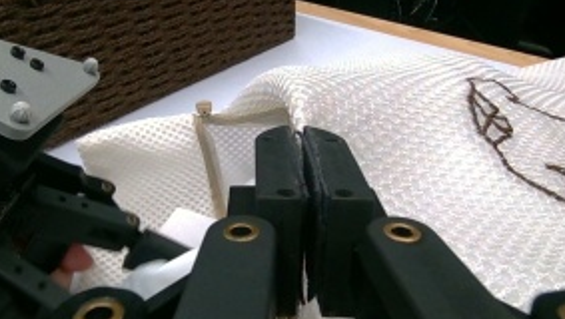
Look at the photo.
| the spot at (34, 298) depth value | 5.8 inches. |
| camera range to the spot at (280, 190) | 3.2 inches. |
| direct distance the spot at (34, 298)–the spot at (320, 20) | 18.2 inches. |
